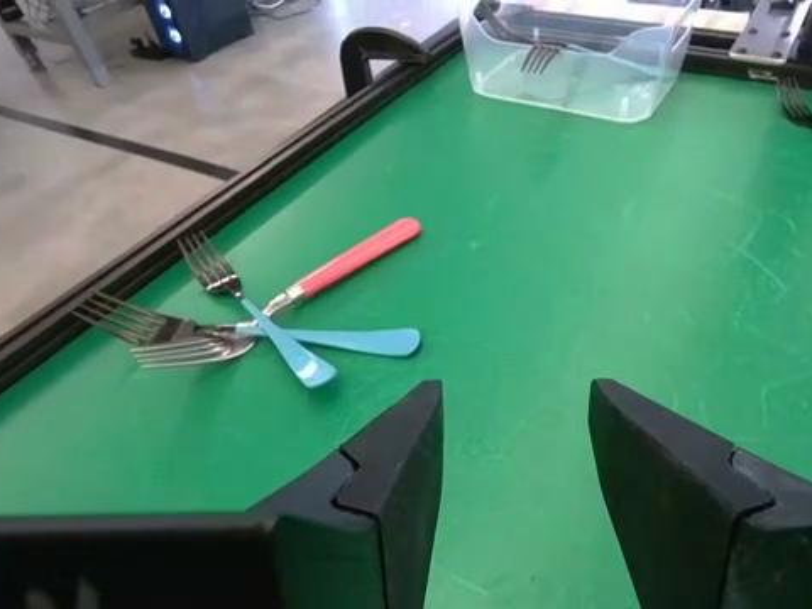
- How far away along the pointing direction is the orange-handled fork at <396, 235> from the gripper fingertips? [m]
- 0.279 m
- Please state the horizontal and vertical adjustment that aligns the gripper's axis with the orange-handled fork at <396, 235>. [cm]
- 6.0 cm left, 2.6 cm down
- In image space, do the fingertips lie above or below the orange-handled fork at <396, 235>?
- below
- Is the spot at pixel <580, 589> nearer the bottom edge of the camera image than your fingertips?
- yes
